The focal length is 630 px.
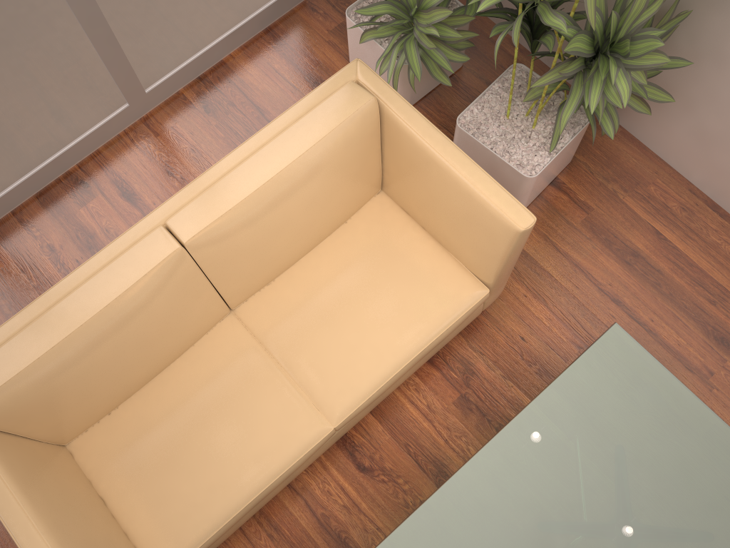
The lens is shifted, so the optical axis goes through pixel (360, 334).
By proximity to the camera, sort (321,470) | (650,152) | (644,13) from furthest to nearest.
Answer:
(650,152) > (321,470) > (644,13)

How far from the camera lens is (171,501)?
2111mm

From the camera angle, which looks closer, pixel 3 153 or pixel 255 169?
pixel 255 169

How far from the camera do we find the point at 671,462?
1.95 m

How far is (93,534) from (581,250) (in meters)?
2.22

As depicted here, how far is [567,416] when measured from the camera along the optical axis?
201 centimetres

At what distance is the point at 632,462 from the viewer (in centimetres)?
195

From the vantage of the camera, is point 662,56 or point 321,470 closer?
point 662,56

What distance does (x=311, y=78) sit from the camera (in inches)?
123

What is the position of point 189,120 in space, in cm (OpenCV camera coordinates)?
(-84, -105, 307)

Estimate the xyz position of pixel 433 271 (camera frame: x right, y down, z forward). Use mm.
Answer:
(272, -235, 2327)

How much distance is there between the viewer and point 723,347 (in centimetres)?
262

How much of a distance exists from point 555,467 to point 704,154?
5.39 ft

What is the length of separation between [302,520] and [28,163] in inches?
78.2

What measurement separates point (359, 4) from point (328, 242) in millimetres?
1264

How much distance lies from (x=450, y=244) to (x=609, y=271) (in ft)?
2.84

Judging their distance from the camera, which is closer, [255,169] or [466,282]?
[255,169]

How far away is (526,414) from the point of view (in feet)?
6.60

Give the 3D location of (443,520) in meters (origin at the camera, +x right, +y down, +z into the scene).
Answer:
(0.25, 0.57, 1.92)

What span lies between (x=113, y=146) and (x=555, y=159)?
2.06 meters

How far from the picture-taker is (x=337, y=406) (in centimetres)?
220

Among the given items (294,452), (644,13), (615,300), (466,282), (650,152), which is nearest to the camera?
(644,13)

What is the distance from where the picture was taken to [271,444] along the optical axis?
2.15 metres
